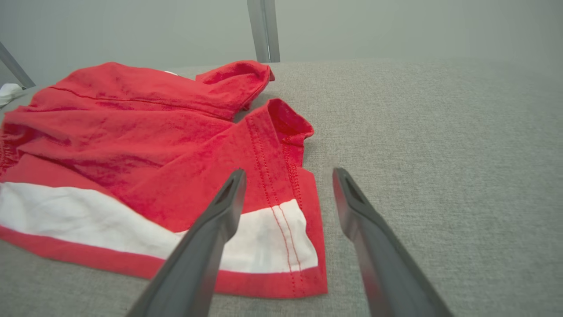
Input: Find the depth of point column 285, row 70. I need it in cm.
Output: Depth: 33.0 cm.
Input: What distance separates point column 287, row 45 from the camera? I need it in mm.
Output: 645 mm, roughly.
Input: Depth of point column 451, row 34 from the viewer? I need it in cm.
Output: Close to 55.9 cm.
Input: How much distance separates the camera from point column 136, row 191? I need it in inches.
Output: Roughly 6.2 in from the viewpoint.
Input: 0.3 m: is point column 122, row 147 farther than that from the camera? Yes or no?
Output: no
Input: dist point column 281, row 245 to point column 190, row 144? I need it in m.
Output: roughly 0.110 m
